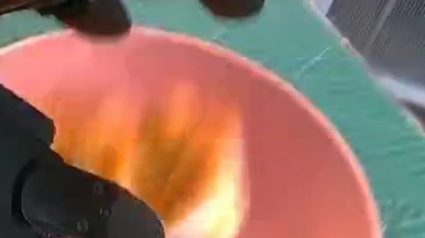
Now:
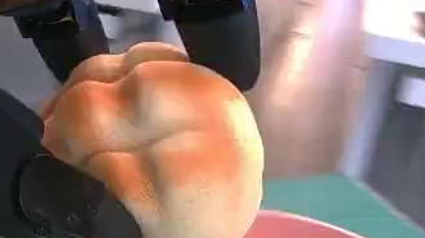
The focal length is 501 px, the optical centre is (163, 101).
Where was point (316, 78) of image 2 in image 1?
out of view
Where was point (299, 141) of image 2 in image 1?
out of view
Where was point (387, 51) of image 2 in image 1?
out of view
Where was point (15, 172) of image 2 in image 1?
on the gripper
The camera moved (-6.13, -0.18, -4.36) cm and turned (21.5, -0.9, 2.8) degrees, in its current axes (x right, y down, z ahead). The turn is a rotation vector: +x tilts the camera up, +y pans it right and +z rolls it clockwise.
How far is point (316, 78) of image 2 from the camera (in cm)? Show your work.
In image 1: out of view, so can't triangulate
Depth by eye ≈ 272.9 cm
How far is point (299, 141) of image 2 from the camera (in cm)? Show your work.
In image 1: out of view, so can't triangulate
Depth by eye ≈ 200.8 cm
